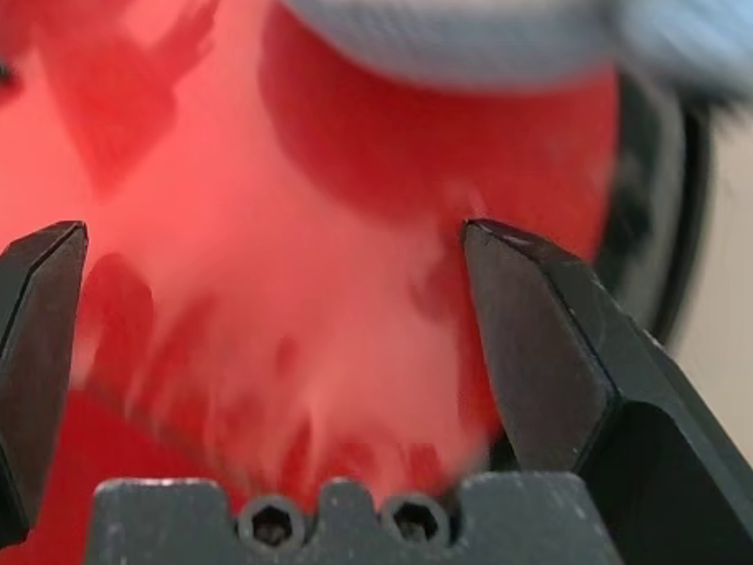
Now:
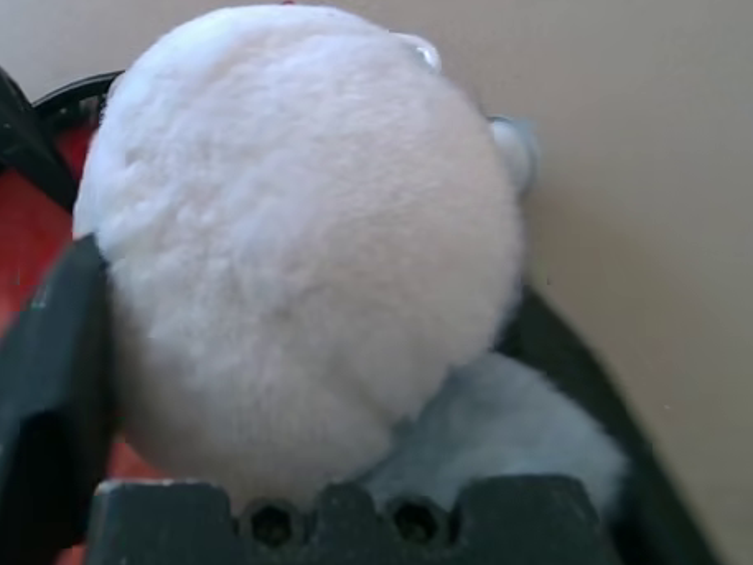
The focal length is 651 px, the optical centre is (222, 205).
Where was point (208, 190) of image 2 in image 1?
out of view
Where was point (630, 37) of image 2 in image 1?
out of view
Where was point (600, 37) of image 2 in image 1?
out of view
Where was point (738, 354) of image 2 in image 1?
out of view
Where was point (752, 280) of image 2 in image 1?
out of view
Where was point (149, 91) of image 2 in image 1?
out of view
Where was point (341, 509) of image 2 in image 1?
on the gripper
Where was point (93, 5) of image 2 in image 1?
out of view
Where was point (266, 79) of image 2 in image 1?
out of view
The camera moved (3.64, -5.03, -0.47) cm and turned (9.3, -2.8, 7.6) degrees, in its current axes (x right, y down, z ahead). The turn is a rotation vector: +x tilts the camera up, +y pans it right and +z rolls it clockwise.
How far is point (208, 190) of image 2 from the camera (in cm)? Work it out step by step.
Same point in image 1: out of view, so can't triangulate
Depth by eye ≈ 9.9 cm
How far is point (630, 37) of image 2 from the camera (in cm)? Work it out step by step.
Same point in image 1: out of view, so can't triangulate
Depth by eye ≈ 17.3 cm
